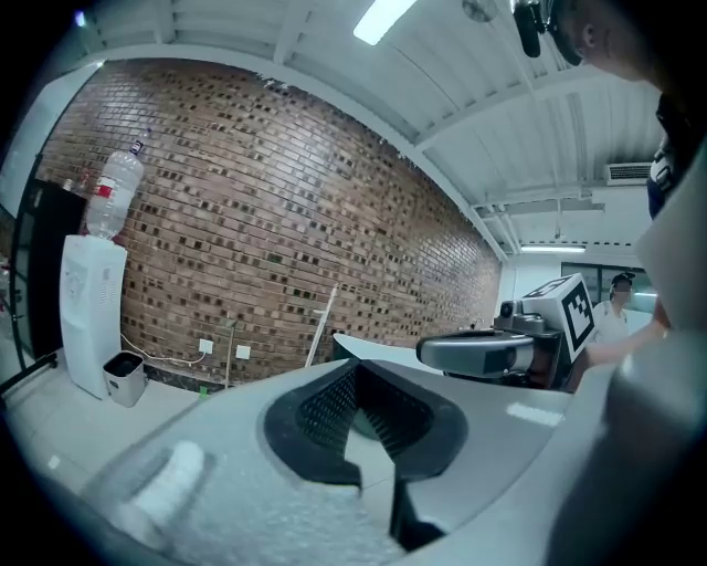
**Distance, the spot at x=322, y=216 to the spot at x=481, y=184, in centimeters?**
232.4 cm

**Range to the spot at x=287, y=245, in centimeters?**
105.1 cm

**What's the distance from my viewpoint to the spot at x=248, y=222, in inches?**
35.9 in

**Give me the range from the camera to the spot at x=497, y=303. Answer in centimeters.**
312.7 cm

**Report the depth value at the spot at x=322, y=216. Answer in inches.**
45.0 in

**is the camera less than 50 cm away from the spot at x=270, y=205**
no

